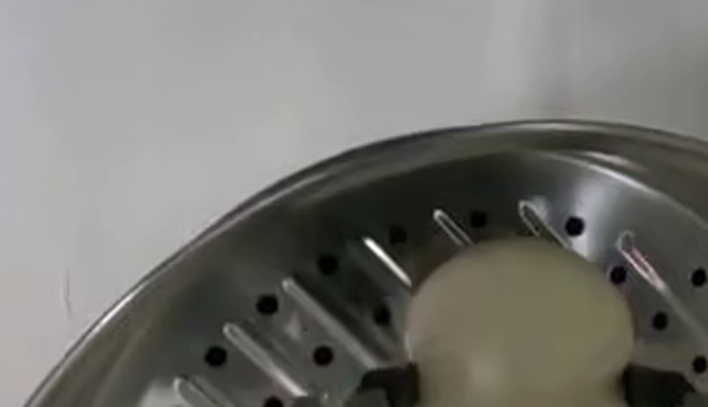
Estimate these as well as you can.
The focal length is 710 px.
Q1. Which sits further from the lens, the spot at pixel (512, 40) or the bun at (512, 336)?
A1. The spot at pixel (512, 40).

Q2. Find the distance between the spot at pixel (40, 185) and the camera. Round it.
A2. About 37 centimetres.

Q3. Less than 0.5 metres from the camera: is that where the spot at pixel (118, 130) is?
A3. Yes.

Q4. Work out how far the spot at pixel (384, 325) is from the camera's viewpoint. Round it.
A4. About 25 centimetres.

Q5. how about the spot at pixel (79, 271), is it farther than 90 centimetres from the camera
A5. No.

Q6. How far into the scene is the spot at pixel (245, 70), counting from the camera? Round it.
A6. About 38 centimetres.

